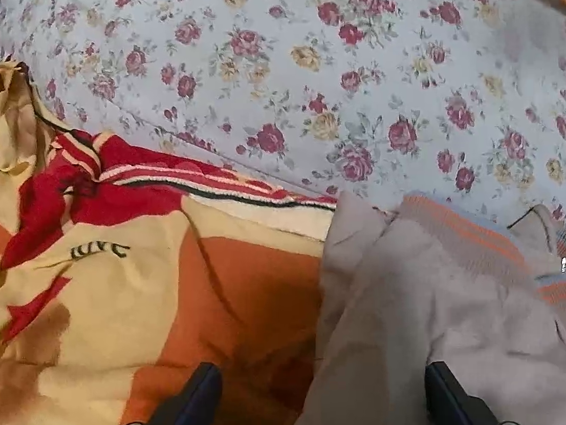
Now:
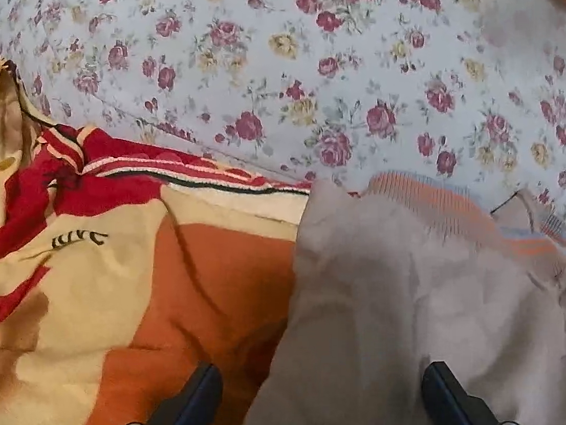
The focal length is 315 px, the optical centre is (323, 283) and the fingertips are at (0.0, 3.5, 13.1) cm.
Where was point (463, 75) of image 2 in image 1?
[483, 91]
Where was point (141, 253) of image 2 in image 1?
[163, 266]
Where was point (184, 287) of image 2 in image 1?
[210, 303]
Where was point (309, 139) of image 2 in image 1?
[332, 153]
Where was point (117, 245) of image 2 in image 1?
[139, 257]
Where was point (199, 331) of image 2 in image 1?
[226, 349]
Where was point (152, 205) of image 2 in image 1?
[173, 216]
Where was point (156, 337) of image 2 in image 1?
[183, 355]
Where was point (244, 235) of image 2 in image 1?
[268, 250]
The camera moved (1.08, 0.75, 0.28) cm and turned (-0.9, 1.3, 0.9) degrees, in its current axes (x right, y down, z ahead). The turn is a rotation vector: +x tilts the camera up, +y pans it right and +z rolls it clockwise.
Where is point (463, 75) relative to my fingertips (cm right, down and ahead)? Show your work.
In image 1: (483, 91)
Lens distortion: too large to triangulate
Depth: about 21.7 cm
Right of the camera: about 12.6 cm
Down from the camera: about -18.7 cm
Offset = (right, down, depth) - fingertips = (12.6, -18.7, 21.7) - (0.0, 3.5, 13.1) = (12.6, -22.2, 8.6) cm
Is that point where the fingertips would close? no
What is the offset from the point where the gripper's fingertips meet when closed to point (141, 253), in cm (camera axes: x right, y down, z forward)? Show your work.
In image 1: (163, 266)
Lens distortion: too large to triangulate
Depth: about 17.3 cm
Right of the camera: about -11.3 cm
Down from the camera: about -1.9 cm
Offset = (right, down, depth) - fingertips = (-11.3, -1.9, 17.3) - (0.0, 3.5, 13.1) = (-11.3, -5.4, 4.2) cm
Is that point where the fingertips would close? no
